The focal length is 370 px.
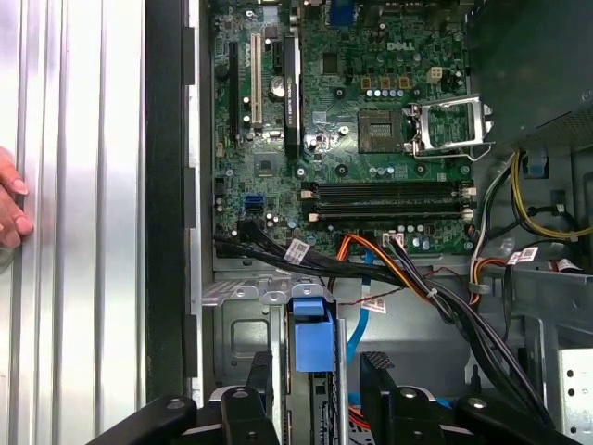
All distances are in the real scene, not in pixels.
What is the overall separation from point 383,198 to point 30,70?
377mm

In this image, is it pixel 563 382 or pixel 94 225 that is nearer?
pixel 563 382

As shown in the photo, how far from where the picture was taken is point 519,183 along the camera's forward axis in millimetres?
362

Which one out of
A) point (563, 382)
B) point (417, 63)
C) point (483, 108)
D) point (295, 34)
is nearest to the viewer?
point (563, 382)

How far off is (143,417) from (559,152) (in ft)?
1.353

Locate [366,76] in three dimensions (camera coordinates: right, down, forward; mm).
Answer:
(70, -145, 355)

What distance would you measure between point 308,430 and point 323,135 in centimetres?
25.0

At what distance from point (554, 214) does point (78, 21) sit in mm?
519

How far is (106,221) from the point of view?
363 mm

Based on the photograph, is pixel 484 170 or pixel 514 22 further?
pixel 484 170

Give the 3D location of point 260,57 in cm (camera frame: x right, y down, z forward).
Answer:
(-3.1, -15.8, 34.2)

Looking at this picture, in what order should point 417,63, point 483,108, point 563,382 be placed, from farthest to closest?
point 417,63, point 483,108, point 563,382

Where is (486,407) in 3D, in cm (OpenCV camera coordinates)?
(5.1, 4.8, 9.6)

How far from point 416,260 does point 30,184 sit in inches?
15.32

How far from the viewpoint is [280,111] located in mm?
351

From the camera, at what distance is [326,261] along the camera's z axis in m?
0.275

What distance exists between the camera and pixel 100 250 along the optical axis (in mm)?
361

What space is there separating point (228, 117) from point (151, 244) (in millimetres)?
200

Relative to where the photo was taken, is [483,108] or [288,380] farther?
[483,108]

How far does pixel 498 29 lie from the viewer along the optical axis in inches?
12.46

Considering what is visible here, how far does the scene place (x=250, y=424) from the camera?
3.64 inches

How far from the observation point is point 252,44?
0.340 meters

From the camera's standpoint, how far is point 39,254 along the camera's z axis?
0.359 m
